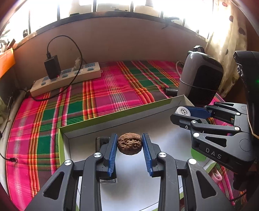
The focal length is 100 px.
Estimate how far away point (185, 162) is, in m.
0.068
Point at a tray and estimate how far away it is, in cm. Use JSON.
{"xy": [113, 118], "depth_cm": 15.2}
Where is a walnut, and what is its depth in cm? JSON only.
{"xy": [129, 143], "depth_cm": 10.4}
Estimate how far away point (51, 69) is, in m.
0.210
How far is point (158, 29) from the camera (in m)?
0.308
